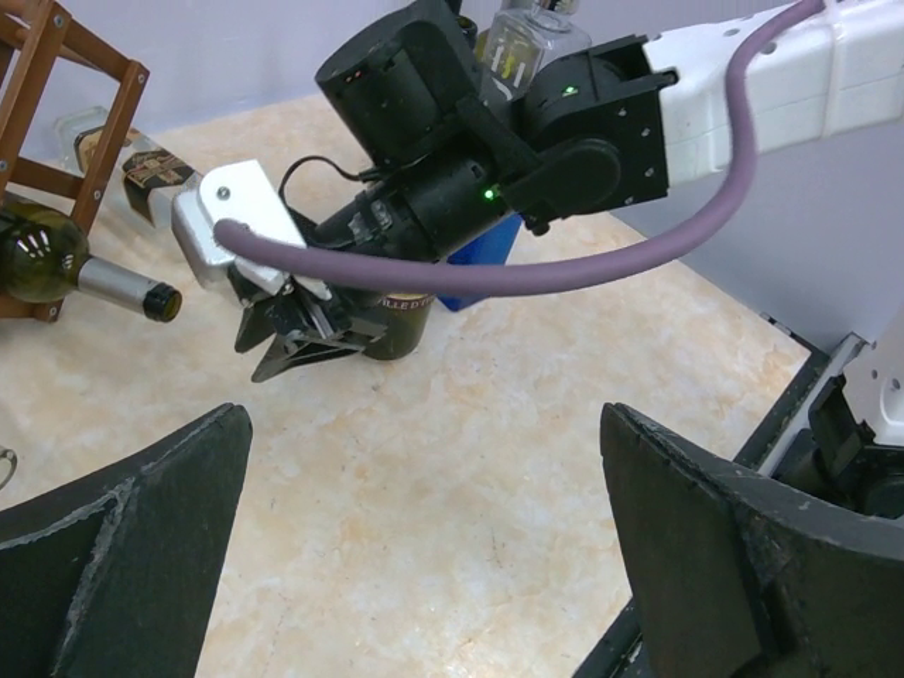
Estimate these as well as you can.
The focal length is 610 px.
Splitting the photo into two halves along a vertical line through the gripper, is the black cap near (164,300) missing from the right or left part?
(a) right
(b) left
a

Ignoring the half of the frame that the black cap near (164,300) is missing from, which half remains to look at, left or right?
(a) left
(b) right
a

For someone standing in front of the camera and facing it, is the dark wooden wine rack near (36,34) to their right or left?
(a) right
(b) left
a

